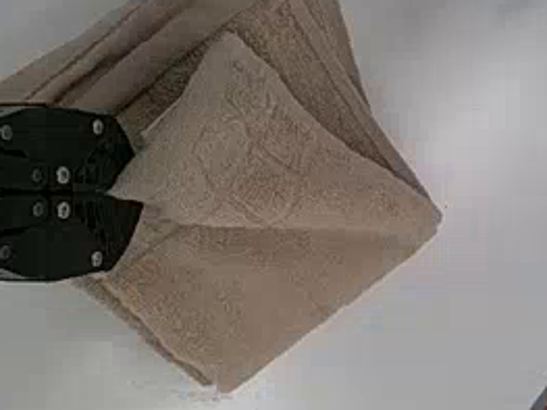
Given the spot at pixel (140, 78) and the spot at pixel (337, 105), the farther one from the lens is the spot at pixel (337, 105).
The spot at pixel (425, 369) sits 0.368 m from the camera.
The real-world distance between the spot at pixel (140, 78) and the spot at pixel (3, 13) is approximately 0.067 m.
